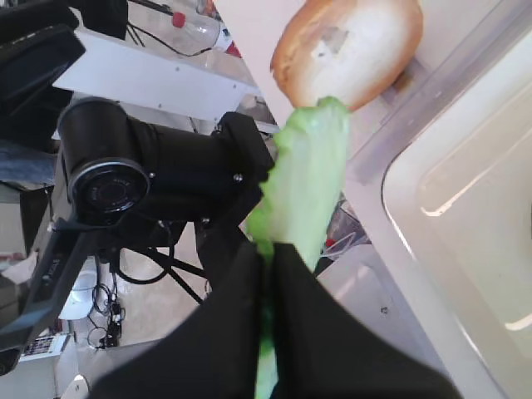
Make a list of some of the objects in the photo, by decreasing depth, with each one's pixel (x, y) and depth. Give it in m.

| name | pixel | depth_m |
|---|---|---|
| clear plastic bottle | [198, 33] | 0.973 |
| bread bun | [352, 51] | 0.250 |
| beige plastic tray | [459, 197] | 0.250 |

